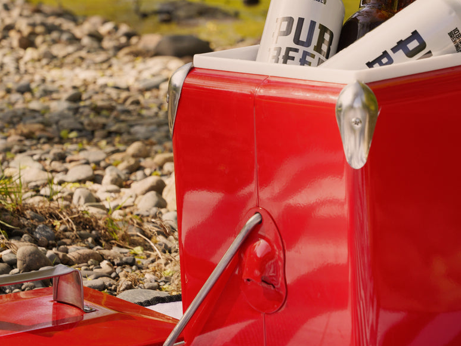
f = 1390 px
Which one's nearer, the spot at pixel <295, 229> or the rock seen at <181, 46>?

The spot at pixel <295, 229>

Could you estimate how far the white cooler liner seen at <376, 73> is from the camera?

About 1077 mm

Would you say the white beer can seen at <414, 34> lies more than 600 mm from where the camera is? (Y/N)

Y

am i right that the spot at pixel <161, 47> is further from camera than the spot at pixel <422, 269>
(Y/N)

Y

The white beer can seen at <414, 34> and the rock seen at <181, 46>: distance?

About 2084 mm

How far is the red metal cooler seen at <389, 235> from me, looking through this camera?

About 1080 mm

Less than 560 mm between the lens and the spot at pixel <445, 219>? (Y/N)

N

